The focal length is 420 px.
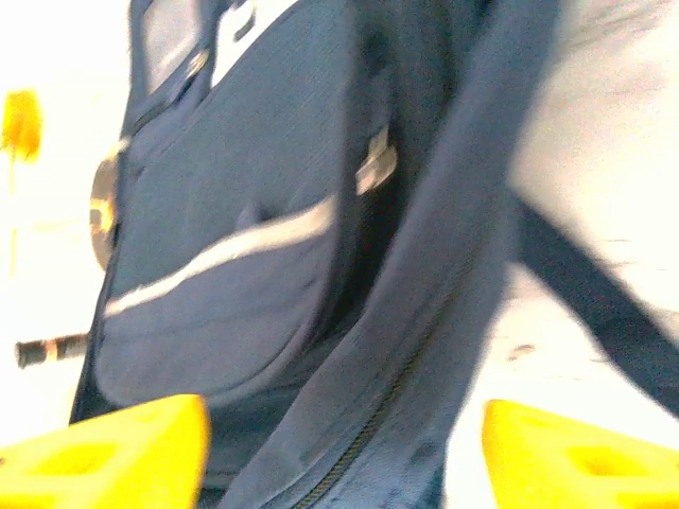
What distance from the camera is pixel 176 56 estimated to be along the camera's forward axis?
0.298 metres

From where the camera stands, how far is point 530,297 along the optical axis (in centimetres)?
19.2

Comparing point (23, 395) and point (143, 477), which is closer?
point (143, 477)

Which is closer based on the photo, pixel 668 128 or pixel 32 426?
pixel 668 128

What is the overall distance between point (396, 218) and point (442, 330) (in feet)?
0.169

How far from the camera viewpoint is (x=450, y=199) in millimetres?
122

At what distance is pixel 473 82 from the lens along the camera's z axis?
0.124 metres

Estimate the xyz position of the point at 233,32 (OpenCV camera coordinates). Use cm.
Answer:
(-6.1, -13.0, 23.9)

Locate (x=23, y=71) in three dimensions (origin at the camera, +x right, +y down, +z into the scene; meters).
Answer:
(-0.412, -0.243, 0.540)

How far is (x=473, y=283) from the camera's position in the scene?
127mm

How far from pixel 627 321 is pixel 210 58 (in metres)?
0.265

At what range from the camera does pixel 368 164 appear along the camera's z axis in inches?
6.35

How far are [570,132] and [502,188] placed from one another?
0.082 m

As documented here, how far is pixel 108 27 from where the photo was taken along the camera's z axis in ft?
1.584

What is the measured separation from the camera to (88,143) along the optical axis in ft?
1.716

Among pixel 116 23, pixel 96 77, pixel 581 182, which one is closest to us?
pixel 581 182

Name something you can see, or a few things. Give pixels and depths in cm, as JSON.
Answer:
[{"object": "dark strap", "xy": [594, 308], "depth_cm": 17.5}]

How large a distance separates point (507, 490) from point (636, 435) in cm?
12.4
